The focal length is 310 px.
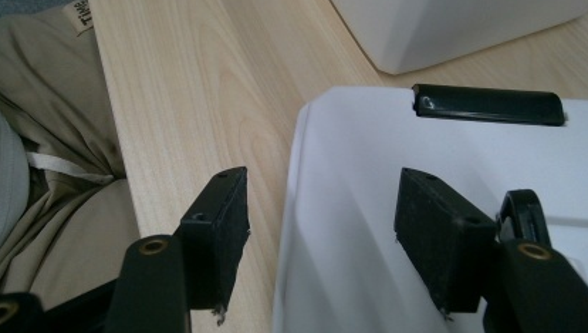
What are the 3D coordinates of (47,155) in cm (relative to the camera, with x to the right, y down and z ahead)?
(-22.5, -1.0, 27.8)

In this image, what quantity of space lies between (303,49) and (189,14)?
0.280ft

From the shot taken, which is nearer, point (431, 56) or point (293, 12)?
point (431, 56)

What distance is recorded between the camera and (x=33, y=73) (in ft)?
0.978

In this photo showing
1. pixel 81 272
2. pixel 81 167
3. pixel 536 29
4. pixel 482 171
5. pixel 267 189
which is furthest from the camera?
pixel 81 167

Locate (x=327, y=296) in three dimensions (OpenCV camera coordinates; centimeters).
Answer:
(1.2, 4.7, 11.1)

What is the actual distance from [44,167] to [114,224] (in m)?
0.090

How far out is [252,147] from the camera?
175 millimetres

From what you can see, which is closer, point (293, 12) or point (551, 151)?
point (551, 151)

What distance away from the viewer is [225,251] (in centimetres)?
7.7

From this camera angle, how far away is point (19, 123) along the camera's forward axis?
0.285 meters

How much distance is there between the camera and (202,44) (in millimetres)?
204

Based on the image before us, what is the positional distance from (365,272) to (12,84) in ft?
1.206

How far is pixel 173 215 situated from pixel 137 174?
33 mm

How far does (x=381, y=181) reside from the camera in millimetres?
129

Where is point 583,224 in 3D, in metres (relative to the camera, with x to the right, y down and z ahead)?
(0.114, 0.023, 0.122)

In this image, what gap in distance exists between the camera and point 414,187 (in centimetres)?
9.0

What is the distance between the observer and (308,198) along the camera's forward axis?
13.0 cm

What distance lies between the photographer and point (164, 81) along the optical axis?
0.193 metres

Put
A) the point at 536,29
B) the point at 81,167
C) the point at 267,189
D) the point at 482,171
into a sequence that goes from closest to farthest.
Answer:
the point at 482,171 < the point at 267,189 < the point at 536,29 < the point at 81,167

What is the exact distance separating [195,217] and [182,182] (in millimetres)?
101

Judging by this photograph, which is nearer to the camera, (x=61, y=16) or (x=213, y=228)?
(x=213, y=228)

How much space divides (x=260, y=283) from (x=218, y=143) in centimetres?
8.0
